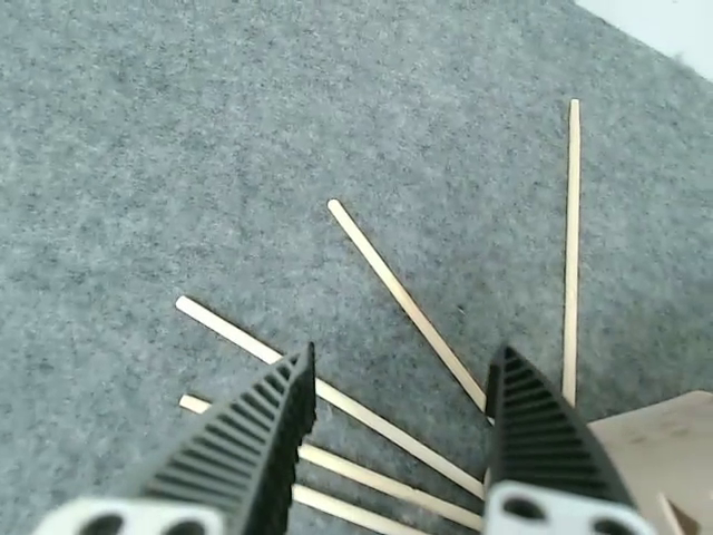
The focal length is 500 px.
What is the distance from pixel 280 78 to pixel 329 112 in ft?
0.10

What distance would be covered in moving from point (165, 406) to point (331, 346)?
0.07m

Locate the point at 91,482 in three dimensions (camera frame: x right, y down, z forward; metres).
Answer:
(-0.105, 0.084, 0.200)

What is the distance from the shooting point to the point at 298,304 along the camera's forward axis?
0.770ft

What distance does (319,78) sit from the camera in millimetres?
266

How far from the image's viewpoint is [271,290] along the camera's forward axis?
233 mm

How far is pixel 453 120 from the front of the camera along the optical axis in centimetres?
28.0

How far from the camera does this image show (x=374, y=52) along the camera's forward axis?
0.28m

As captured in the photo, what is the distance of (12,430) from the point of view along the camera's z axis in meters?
0.20

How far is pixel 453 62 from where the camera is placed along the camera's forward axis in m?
0.29

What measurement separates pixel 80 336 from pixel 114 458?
0.170 feet

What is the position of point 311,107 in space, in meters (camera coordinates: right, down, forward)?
(-0.023, -0.085, 0.261)

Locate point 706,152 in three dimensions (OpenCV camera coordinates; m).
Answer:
(0.224, -0.076, 0.321)

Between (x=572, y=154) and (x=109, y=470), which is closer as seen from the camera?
(x=109, y=470)

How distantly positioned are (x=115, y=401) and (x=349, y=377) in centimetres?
10.0

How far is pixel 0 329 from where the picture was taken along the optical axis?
0.663ft

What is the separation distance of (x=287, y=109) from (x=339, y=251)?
78 millimetres

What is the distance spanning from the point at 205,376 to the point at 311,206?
0.307ft

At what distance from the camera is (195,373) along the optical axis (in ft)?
0.71
